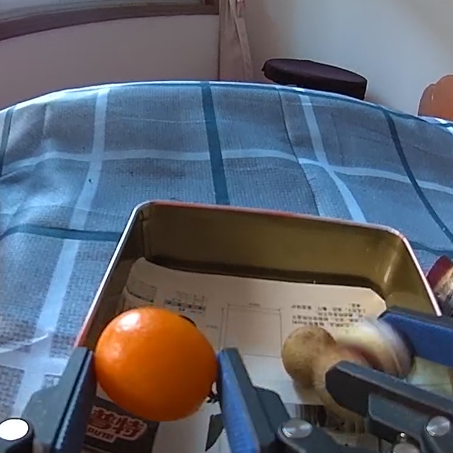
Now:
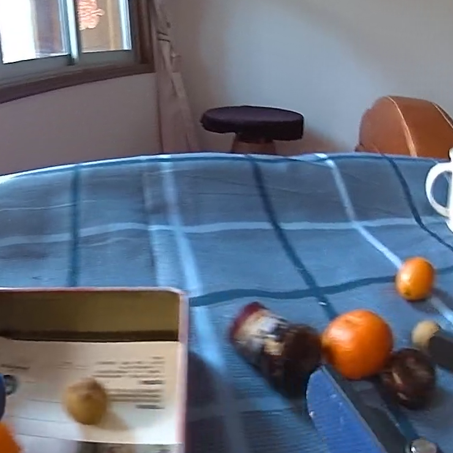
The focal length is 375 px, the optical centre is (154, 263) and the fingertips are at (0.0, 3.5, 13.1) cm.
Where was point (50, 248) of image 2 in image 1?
[188, 167]
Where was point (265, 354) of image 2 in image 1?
out of view
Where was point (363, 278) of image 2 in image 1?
out of view
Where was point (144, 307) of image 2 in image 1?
[342, 245]
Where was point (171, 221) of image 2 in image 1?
[318, 157]
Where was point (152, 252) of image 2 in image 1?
[309, 186]
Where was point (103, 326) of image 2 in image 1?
[294, 263]
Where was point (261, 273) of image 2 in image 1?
[415, 227]
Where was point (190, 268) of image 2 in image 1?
[355, 209]
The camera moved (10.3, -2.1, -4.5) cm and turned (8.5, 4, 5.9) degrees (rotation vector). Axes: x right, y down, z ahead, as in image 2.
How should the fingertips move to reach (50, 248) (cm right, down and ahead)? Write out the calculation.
Match in image 1: (188, 167)
Lens distortion: small
With the camera's turn undone = (188, 167) rotated by (-8.5, -4, -5.9) degrees = (154, 223)
Shift in x = 154 - 50 = 104 px
Pixels from centre = 154 - 154 = 0 px
Depth = (focal length · move right - pixels from centre · move ahead) / shift = (375 · 10.3 - 0 · (-4.5)) / 104 = (3862.5 - 0) / 104 = 3862.5 / 104 = 37.1 cm
Right of the camera ≈ -10.6 cm
Down from the camera ≈ -1.5 cm
Offset = (right, down, depth) - fingertips = (-10.6, -1.5, 37.1) - (0.0, 3.5, 13.1) = (-10.6, -5.0, 24.0) cm
Between the fingers? no
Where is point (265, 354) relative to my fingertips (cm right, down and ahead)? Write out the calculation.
Match in image 1: out of view, so can't triangulate
Estimated depth ≈ 20.3 cm
Right of the camera ≈ 6.4 cm
Down from the camera ≈ 5.2 cm
Offset = (right, down, depth) - fingertips = (6.4, 5.2, 20.3) - (0.0, 3.5, 13.1) = (6.4, 1.7, 7.2) cm
Between the fingers? no
